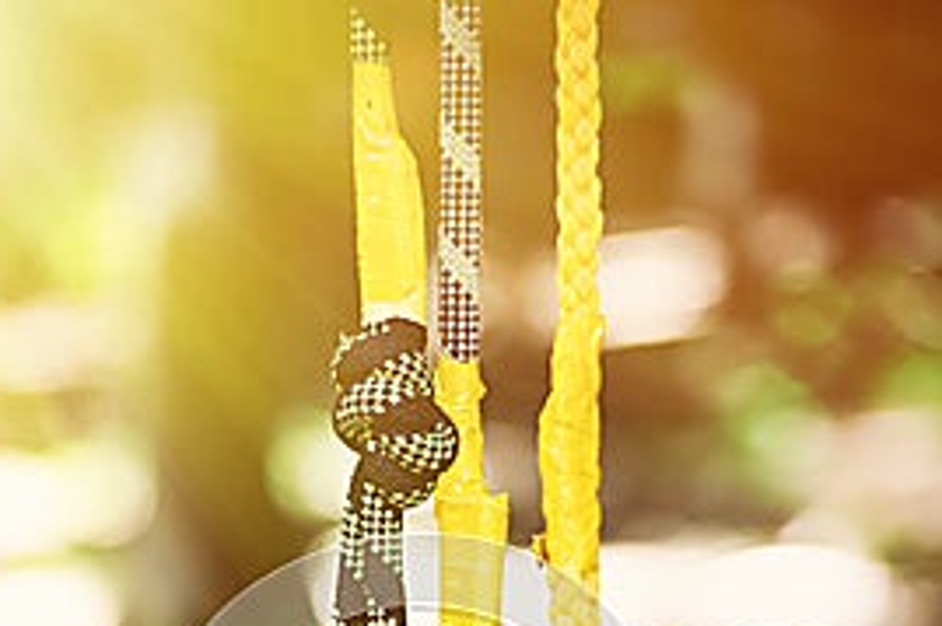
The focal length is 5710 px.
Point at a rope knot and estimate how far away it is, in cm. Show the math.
Position in the image: (393, 410)
Edges: (372, 323), (414, 505)
Apparent span = sqrt((414 - 372)^2 + (505 - 323)^2) = 187 px
Physical span: about 4.9 cm
Depth = focal length * physical span / apparent span = 5710 * 4.9 / 187 = 149.6 cm
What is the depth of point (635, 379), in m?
1.587
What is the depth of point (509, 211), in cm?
156.7
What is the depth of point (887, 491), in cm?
160.8
